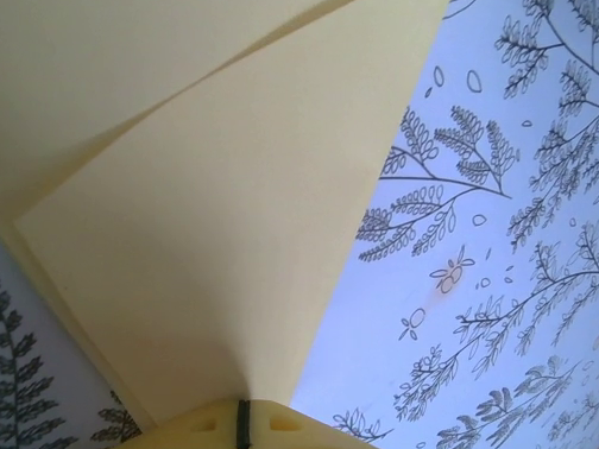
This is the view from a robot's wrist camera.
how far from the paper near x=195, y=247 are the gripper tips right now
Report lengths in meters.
Approx. 0.041 m
